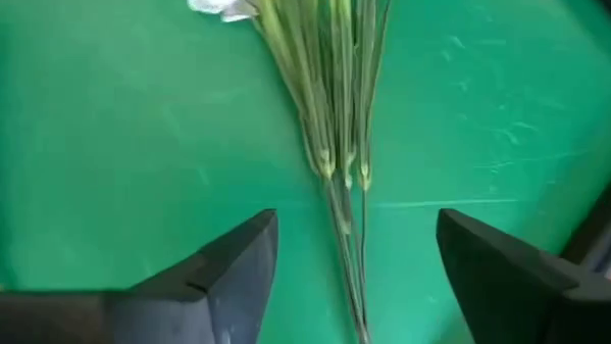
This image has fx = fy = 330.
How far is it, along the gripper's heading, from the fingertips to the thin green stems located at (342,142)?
Approx. 65 mm.

